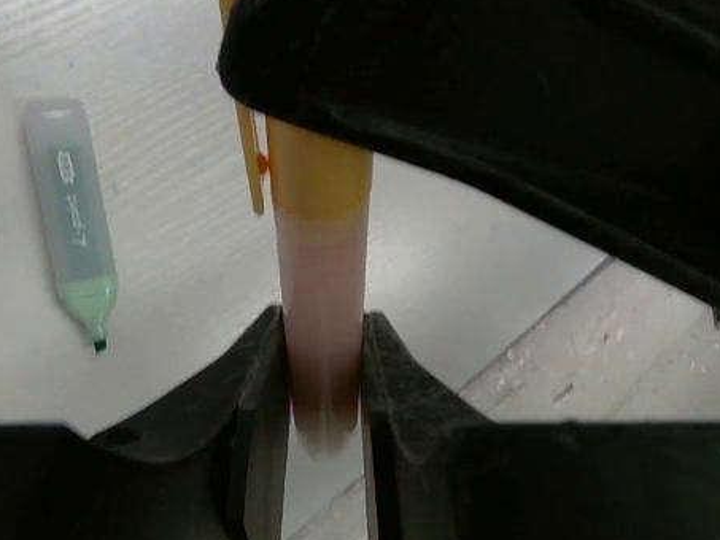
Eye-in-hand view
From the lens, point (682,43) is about 6.0 cm away.
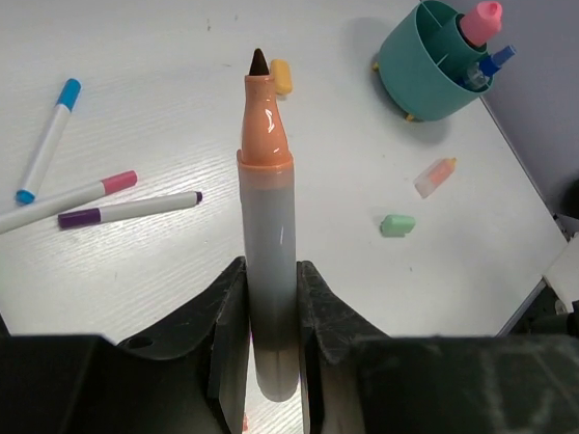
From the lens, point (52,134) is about 33.7 cm away.
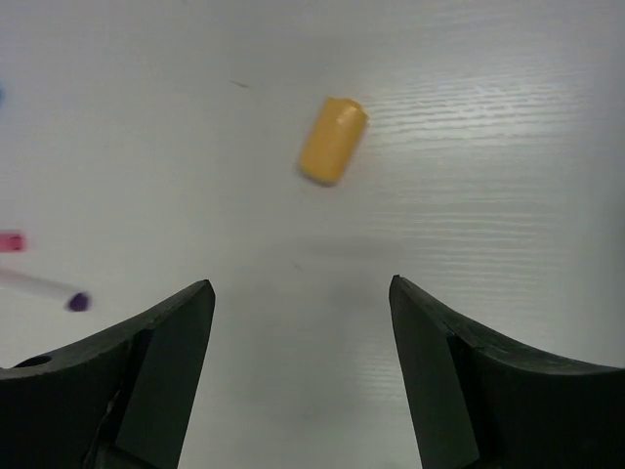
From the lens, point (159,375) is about 9.9 cm away.
